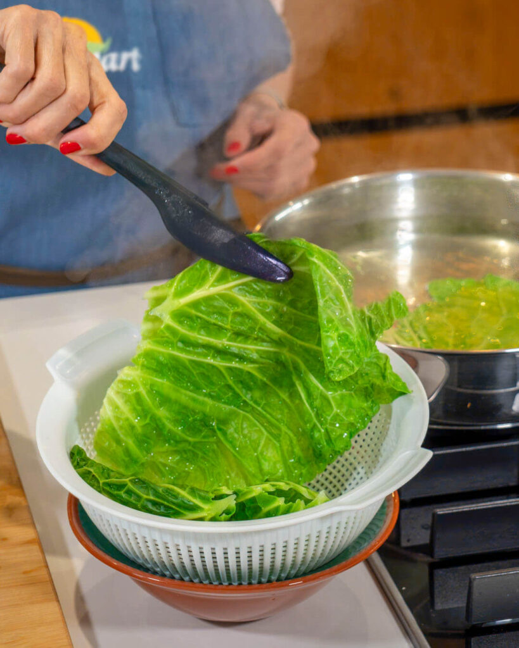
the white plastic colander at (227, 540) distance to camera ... 62.5 cm
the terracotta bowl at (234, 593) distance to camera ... 63.5 cm
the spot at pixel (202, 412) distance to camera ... 75.5 cm
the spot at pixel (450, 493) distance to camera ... 80.6 cm
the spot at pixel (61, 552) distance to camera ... 75.5 cm
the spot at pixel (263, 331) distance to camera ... 75.7 cm
